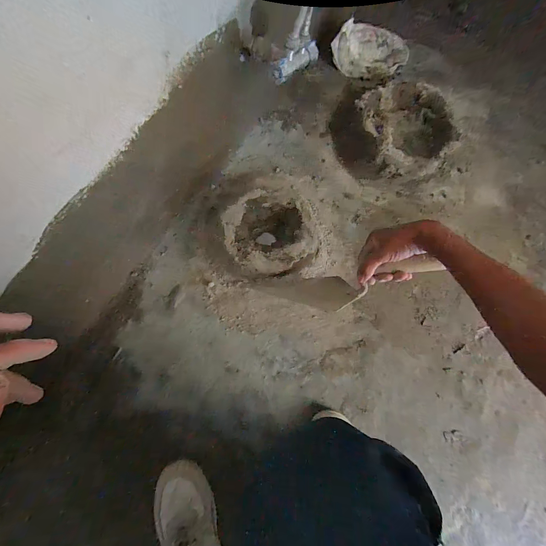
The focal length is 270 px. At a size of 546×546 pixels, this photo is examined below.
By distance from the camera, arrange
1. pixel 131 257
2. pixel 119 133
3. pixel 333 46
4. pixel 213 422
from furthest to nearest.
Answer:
pixel 333 46, pixel 131 257, pixel 213 422, pixel 119 133

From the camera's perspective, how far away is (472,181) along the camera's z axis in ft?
2.401

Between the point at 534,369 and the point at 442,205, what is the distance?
0.458 metres

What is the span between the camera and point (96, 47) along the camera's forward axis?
0.967 ft

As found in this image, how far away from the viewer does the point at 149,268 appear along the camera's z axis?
1.872 feet

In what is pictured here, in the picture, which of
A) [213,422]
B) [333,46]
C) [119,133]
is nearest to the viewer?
[119,133]

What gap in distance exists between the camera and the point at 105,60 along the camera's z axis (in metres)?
0.307

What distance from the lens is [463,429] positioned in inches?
20.68

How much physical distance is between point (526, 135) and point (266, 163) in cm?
62.4

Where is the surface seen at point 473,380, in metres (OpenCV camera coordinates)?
(0.400, 0.215, 0.544)

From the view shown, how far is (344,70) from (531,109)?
0.452 metres

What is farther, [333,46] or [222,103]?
[333,46]

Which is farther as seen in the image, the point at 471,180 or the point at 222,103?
the point at 471,180

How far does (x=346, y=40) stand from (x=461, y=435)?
2.961 feet

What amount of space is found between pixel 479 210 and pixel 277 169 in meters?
0.550

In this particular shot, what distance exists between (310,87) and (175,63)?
0.435m

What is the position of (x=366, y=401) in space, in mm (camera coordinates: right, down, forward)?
(181, 250, 530)

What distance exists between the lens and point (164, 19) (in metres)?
0.325

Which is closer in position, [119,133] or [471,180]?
[119,133]

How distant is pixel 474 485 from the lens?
504 millimetres

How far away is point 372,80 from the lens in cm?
69.6

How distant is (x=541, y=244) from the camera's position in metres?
0.649

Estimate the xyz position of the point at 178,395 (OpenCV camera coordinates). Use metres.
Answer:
(-0.181, 0.234, 0.521)
